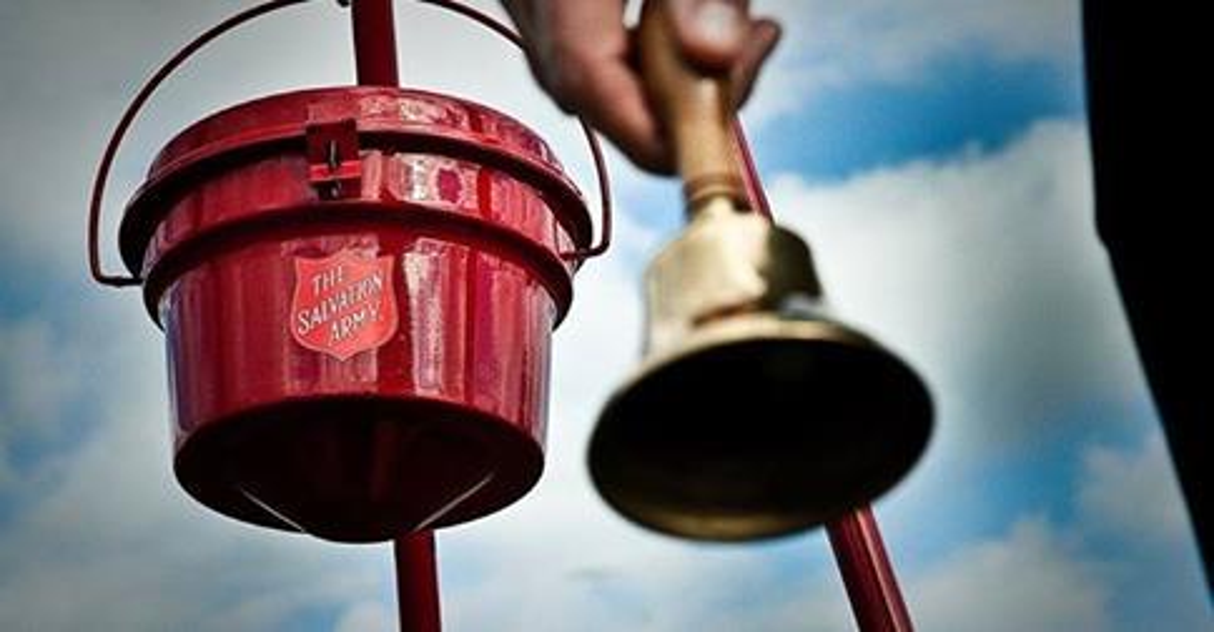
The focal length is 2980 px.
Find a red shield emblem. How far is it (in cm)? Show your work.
Position in the image: (344, 304)
Edge pixels: (292, 334), (390, 274)
Apparent size = √((390 - 292)² + (334 - 274)²) = 115 px
Real size ≈ 6.0 cm
Distance from the camera = focal length × real size / apparent size = 2980 × 6.0 / 115 = 155.5 cm
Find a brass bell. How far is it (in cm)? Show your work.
Position in the image: (751, 395)
Edge pixels: (703, 209), (788, 532)
Apparent size = √((788 - 703)² + (532 - 209)²) = 334 px
Real size ≈ 10.5 cm
Distance from the camera = focal length × real size / apparent size = 2980 × 10.5 / 334 = 93.7 cm
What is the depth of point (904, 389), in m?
0.93
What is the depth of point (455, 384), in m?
1.58
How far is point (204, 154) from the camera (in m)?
1.64
